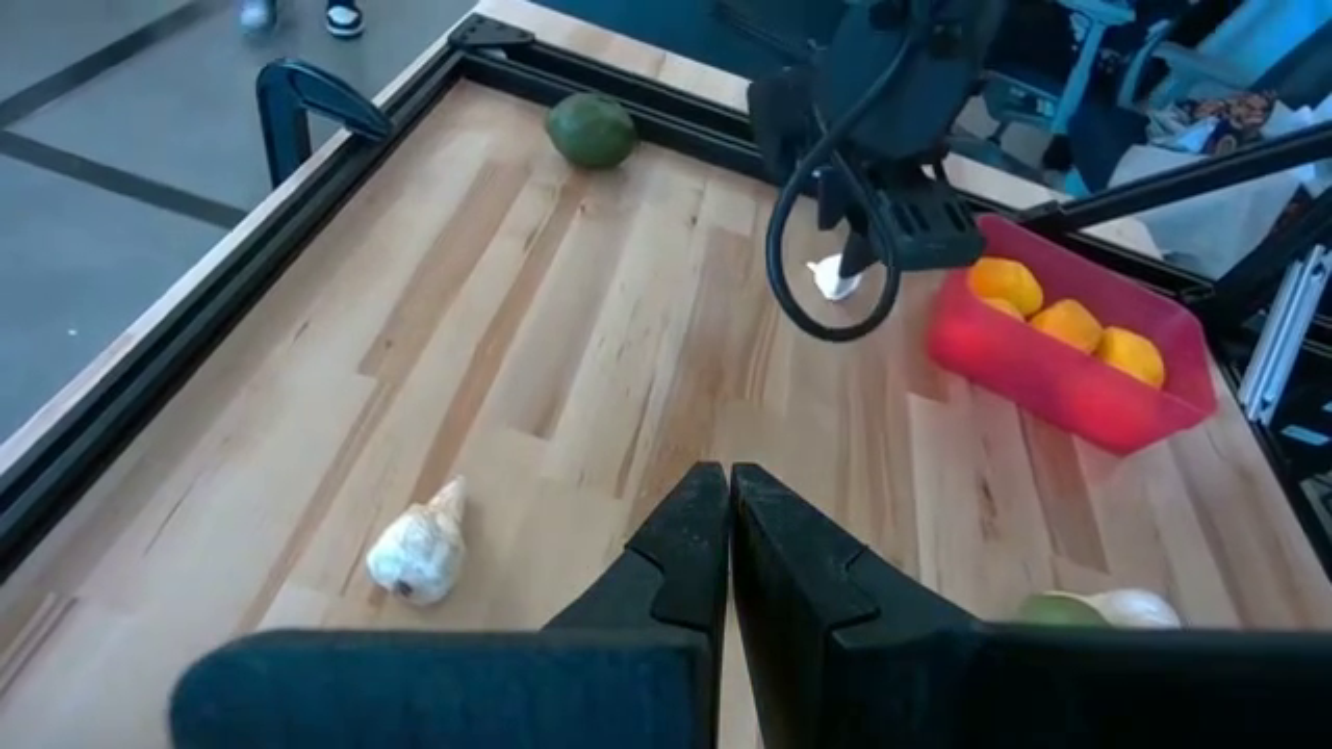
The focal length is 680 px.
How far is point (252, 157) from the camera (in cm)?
169.6
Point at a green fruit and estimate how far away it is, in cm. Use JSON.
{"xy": [590, 125], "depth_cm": 51.6}
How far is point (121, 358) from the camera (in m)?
0.320
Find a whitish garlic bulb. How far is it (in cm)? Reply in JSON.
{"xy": [413, 560], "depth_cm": 28.3}
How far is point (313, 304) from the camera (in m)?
0.390
